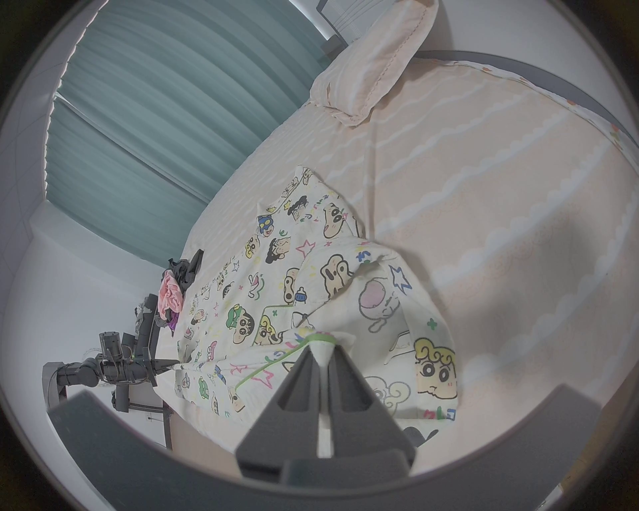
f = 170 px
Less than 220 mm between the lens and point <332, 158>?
no
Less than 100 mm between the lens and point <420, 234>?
no
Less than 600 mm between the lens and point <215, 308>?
yes
